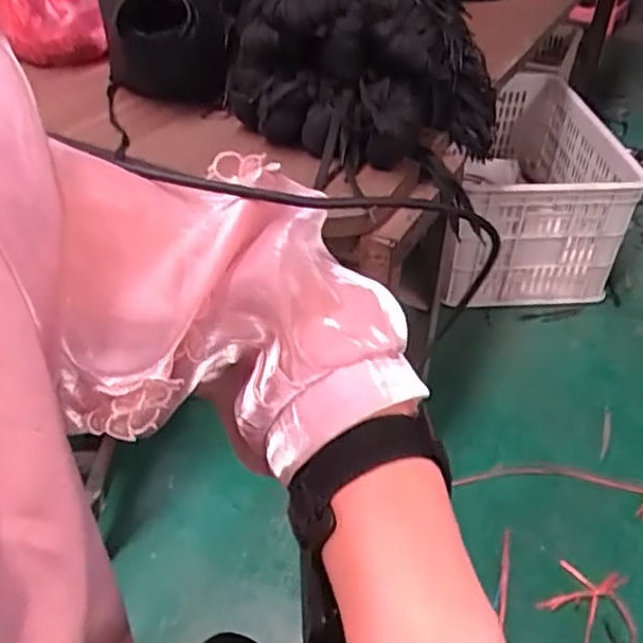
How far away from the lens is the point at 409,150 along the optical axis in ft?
2.383

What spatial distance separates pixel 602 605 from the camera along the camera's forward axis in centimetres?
87.7

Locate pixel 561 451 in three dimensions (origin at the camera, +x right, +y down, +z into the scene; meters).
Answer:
(0.368, 0.199, 1.032)

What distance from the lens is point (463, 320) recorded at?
1.232 metres

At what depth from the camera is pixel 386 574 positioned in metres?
0.249

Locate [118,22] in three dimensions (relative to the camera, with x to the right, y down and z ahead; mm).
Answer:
(-242, -356, 808)

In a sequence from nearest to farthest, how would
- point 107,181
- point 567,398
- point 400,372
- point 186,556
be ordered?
point 107,181
point 400,372
point 186,556
point 567,398

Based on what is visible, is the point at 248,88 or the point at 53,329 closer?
the point at 53,329

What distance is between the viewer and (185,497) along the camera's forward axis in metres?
0.965

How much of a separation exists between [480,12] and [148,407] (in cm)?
98.2

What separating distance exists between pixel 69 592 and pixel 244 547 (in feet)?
2.246

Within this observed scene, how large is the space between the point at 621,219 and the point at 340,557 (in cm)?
104.4

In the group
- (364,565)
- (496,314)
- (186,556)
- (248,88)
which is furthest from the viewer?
(496,314)

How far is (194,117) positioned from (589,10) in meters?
1.515

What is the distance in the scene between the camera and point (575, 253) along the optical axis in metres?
1.202

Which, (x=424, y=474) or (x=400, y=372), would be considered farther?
(x=400, y=372)

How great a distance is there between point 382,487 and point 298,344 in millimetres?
68

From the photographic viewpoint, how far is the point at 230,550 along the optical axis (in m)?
0.947

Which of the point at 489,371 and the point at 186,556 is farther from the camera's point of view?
the point at 489,371

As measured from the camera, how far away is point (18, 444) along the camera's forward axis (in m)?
0.255

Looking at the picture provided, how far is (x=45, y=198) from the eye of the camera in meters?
0.235

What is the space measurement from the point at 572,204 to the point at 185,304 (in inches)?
39.50

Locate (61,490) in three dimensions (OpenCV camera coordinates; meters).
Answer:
(-0.102, 0.067, 0.271)
